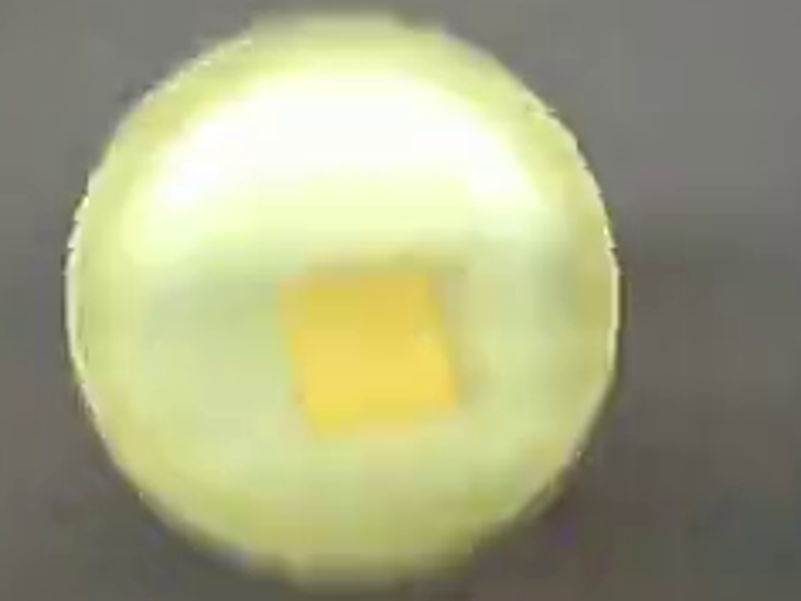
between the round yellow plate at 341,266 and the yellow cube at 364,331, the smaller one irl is the yellow cube.
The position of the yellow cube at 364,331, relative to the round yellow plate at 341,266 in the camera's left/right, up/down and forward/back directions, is 8mm right, 22mm down and 16mm back.
